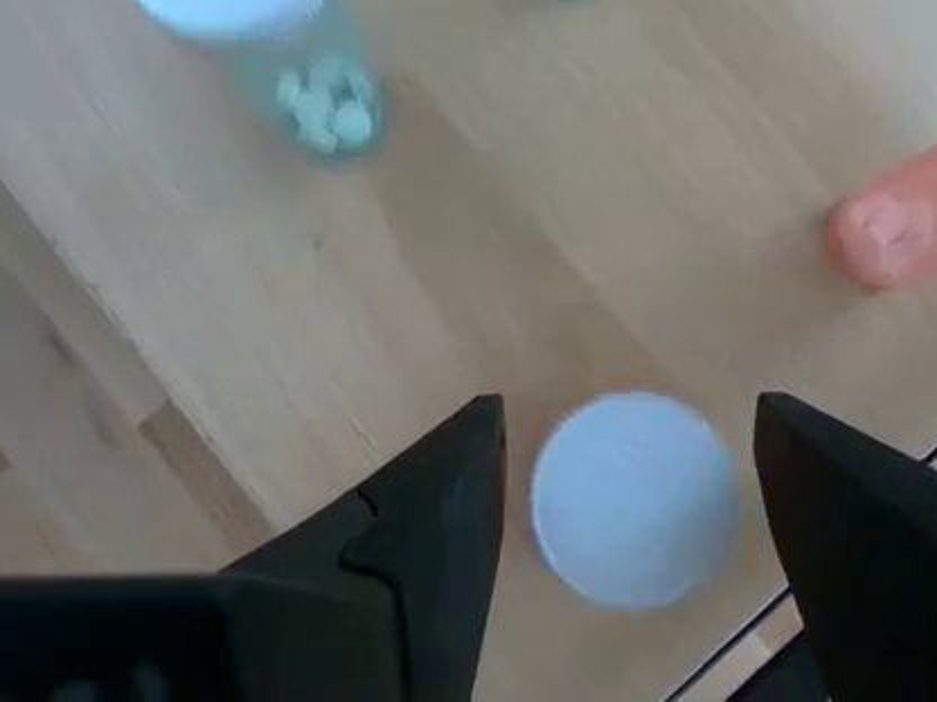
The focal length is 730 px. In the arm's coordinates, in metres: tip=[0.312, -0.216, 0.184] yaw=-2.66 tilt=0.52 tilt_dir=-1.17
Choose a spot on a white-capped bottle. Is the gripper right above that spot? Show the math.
White-capped bottle: at (631, 500)
Where the gripper would land: (644, 420)
Gap right in the picture ≈ -0.004 m
Gap up in the picture ≈ -0.010 m
Picture right, in the arm's axes = (cos(yaw), sin(yaw)) = (cos(-2.66), sin(-2.66)) = (-0.886, -0.463)
Picture up, in the arm's axes = (-sin(yaw), cos(yaw)) = (0.463, -0.886)
Move = gap right × picture right + gap up × picture up = -0.004 × (-0.886, -0.463) + (-0.010) × (0.463, -0.886) = (-0.001, 0.011) m
New position = tip + move = (0.312, -0.216) + (-0.001, 0.011) = (0.311, -0.205) m
Length of the move = √((-0.001)² + 0.011²) = 0.011 m
Lined up (within 0.02 m)? 0.011 < 0.02, so yes
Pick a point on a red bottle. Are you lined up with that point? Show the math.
Red bottle: at (920, 219)
Where the gripper would land: (644, 420)
Gap right in the picture ≈ 0.054 m
Gap up in the picture ≈ 0.036 m
Picture right, in the arm's axes = (cos(yaw), sin(yaw)) = (cos(-2.66), sin(-2.66)) = (-0.886, -0.463)
Picture up, in the arm's axes = (-sin(yaw), cos(yaw)) = (0.463, -0.886)
Move = gap right × picture right + gap up × picture up = 0.054 × (-0.886, -0.463) + 0.036 × (0.463, -0.886) = (-0.031, -0.057) m
New position = tip + move = (0.312, -0.216) + (-0.031, -0.057) = (0.281, -0.273) m
Length of the move = √((-0.031)² + (-0.057)²) = 0.065 m
Lined up (within 0.02 m)? 0.065 ≥ 0.02, so no
